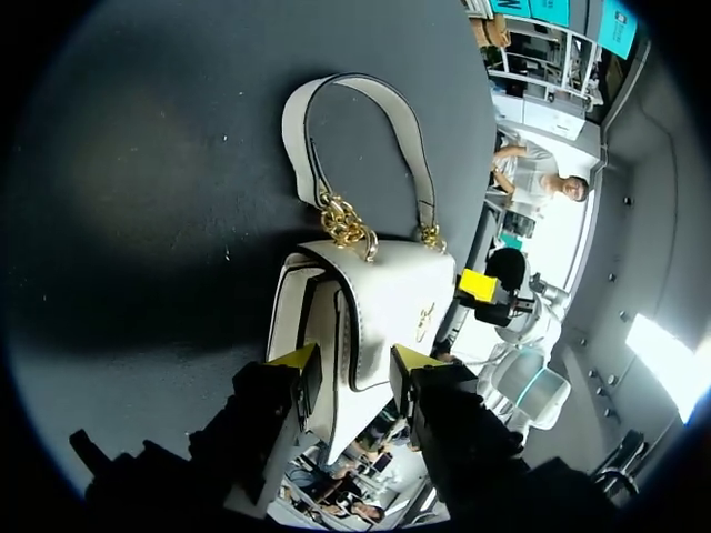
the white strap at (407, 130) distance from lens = 13.9 cm
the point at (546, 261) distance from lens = 337.7 cm
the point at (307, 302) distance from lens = 10.0 cm
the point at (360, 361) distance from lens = 9.6 cm
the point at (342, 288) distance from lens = 9.3 cm
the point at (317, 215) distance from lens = 12.4 cm
